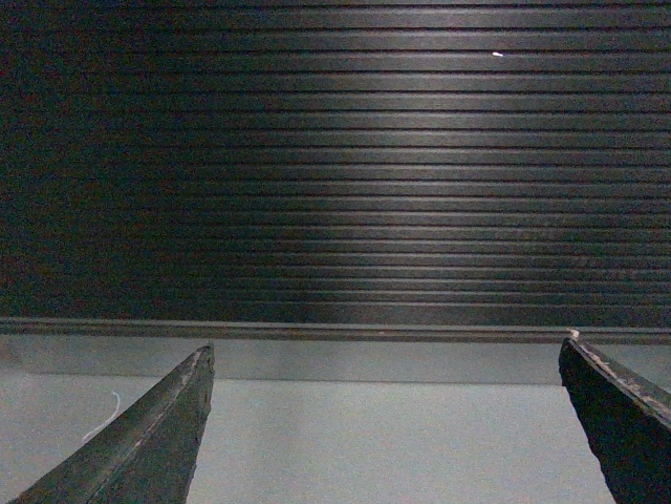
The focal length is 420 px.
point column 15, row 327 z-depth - 73 centimetres
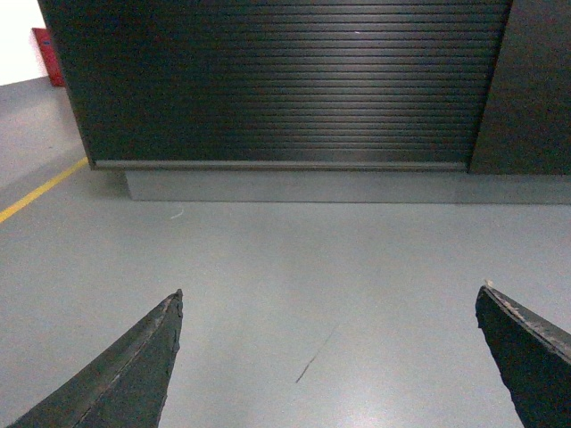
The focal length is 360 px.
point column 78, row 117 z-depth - 117 centimetres
